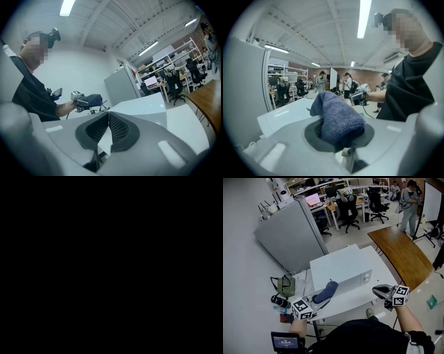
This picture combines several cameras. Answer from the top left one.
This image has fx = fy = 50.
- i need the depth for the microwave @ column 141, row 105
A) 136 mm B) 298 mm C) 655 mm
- B) 298 mm
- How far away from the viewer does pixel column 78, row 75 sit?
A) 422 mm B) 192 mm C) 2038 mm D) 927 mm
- D) 927 mm
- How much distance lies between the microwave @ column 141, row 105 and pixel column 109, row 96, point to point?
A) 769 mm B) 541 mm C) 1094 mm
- A) 769 mm
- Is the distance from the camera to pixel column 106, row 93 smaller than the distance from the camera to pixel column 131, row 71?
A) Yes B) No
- B) No
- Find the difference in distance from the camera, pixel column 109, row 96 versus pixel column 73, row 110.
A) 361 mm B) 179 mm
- A) 361 mm
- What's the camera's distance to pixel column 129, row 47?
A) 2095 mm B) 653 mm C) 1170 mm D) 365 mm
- A) 2095 mm
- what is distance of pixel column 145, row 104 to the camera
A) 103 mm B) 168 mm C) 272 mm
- C) 272 mm
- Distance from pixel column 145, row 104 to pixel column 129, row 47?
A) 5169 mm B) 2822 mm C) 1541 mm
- B) 2822 mm
